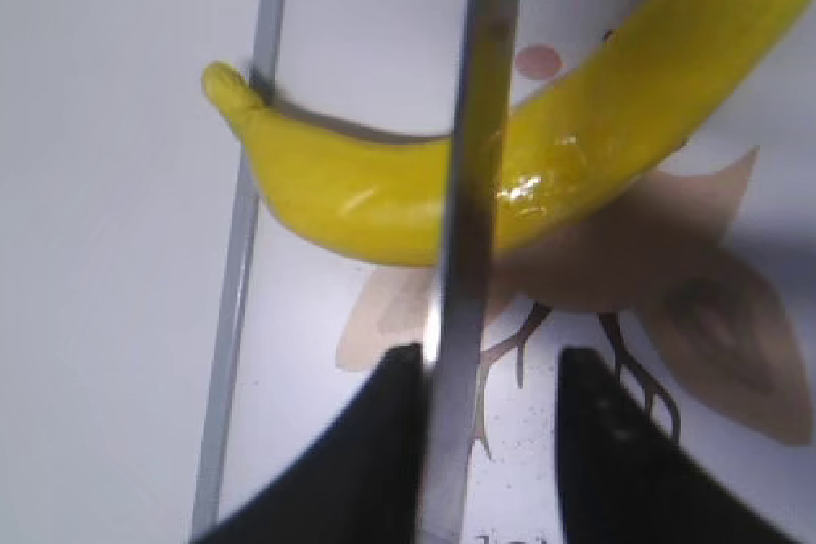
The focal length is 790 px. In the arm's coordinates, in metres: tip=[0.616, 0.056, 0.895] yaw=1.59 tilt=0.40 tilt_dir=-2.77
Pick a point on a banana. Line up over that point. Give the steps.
Banana: at (639, 78)
Where the gripper would land: (543, 318)
Error right in the image ≈ 0.026 m
Error up in the image ≈ 0.066 m
Image right, in the arm's axes = (cos(yaw), sin(yaw)) = (cos(1.59), sin(1.59)) = (-0.019, 1.000)
Image up, in the arm's axes = (-sin(yaw), cos(yaw)) = (-1.000, -0.019)
Move = error right × image right + error up × image up = 0.026 × (-0.019, 1.000) + 0.066 × (-1.000, -0.019) = (-0.066, 0.025) m
Goal = tip + move = (0.616, 0.056) + (-0.066, 0.025) = (0.550, 0.081) m
Distance to move = √((-0.066)² + 0.025²) = 0.071 m
Lined up before moving (within 0.02 m)? 0.071 ≥ 0.02, so no
